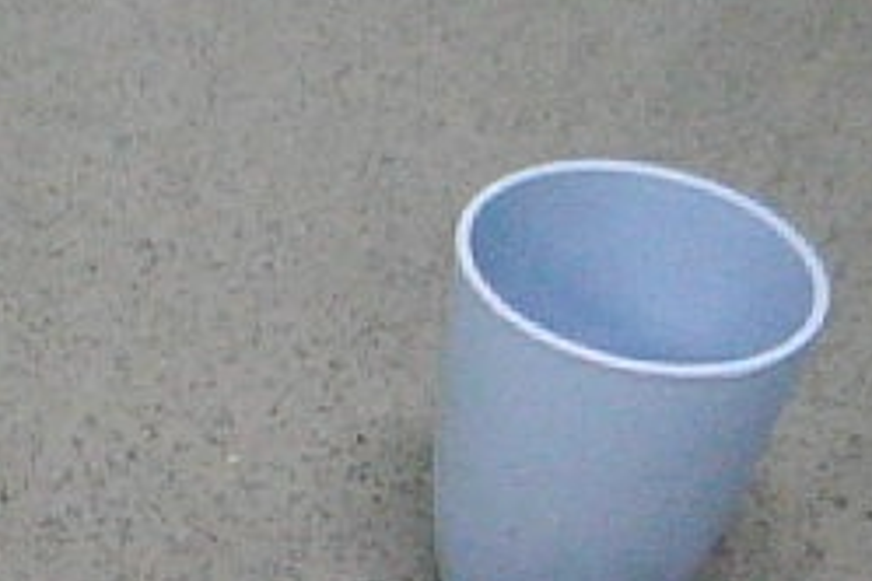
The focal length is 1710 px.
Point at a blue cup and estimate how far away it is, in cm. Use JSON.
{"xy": [642, 309], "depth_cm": 41.2}
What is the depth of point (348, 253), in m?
0.55
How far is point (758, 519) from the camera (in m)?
0.47
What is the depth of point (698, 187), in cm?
39.0
